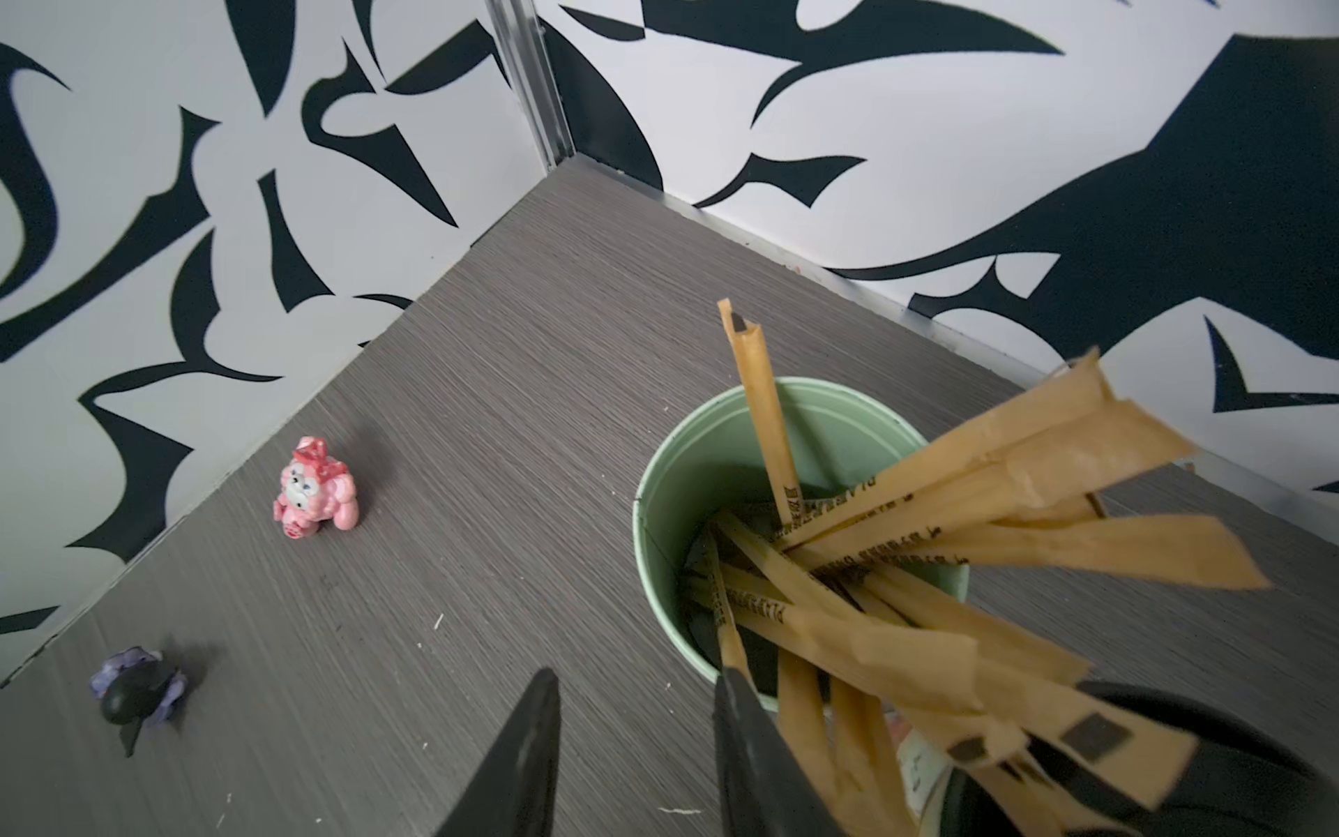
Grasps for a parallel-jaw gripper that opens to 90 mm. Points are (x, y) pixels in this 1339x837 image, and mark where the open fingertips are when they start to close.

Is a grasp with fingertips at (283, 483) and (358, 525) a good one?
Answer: Yes

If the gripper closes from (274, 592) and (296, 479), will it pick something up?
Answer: No

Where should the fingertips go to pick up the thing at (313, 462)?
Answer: [[312, 544], [337, 433]]

